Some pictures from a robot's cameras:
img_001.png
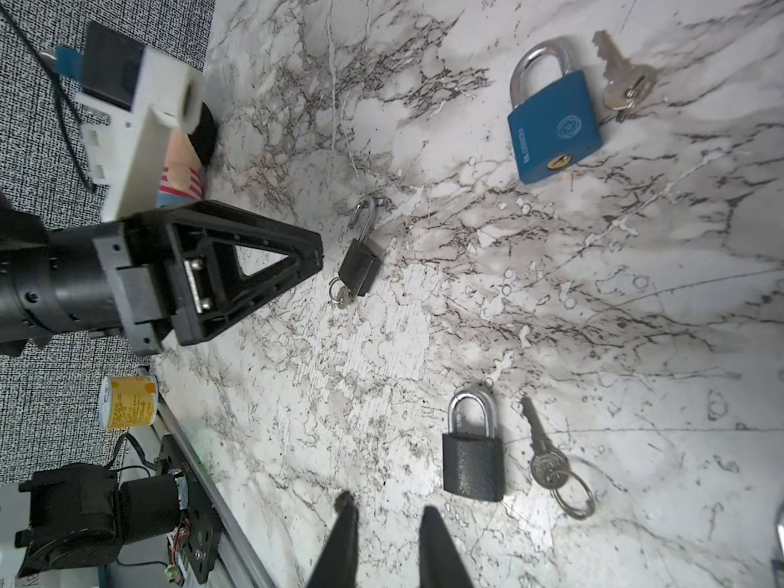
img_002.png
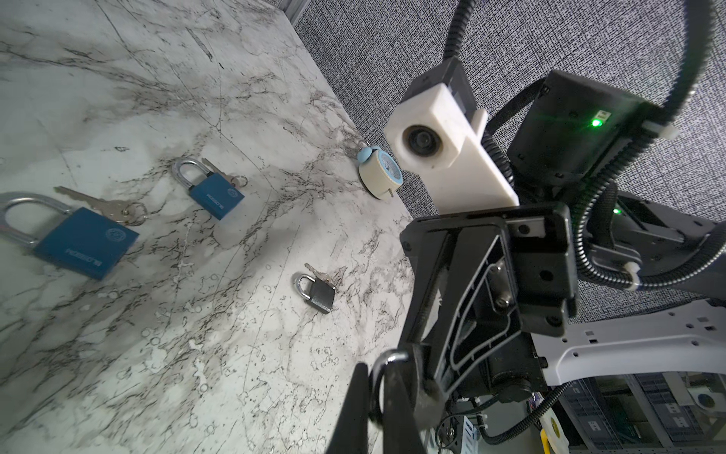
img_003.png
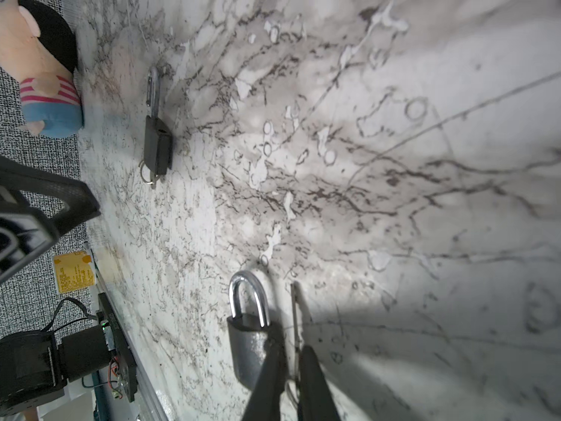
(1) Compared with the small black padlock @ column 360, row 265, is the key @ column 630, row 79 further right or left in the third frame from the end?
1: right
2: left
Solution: 1
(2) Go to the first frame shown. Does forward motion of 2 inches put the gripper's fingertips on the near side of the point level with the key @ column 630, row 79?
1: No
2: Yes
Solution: 2
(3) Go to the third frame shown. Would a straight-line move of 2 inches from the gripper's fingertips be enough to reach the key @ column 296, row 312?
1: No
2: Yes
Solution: 2
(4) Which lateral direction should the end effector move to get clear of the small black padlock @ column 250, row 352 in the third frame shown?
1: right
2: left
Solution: 1
